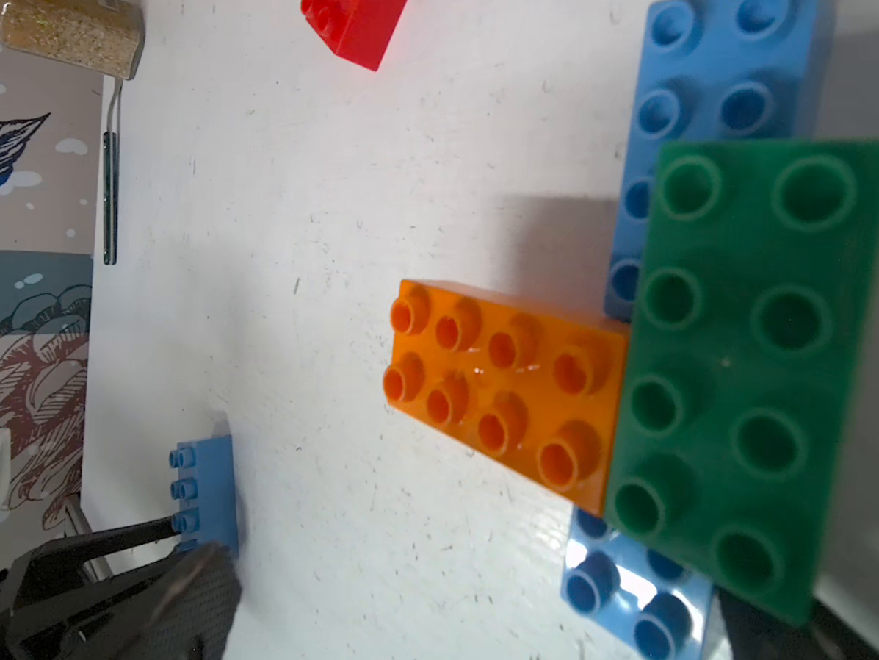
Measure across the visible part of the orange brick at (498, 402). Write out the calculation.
Physical size ≈ 3.0 cm
Opposite edges: (486, 456), (523, 303)
Size in pixels = sqrt((523 - 486)^2 + (456 - 303)^2) = 157 px
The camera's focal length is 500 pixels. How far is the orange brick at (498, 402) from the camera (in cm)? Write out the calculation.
Distance = focal length * physical size / size in pixels = 500 * 3.0 / 157 = 9.6 cm
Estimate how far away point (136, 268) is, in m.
0.423
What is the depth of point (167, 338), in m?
0.364
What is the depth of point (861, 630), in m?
0.094
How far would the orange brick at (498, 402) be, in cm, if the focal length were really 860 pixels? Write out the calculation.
Distance = focal length * physical size / size in pixels = 860 * 3.0 / 157 = 16.4 cm
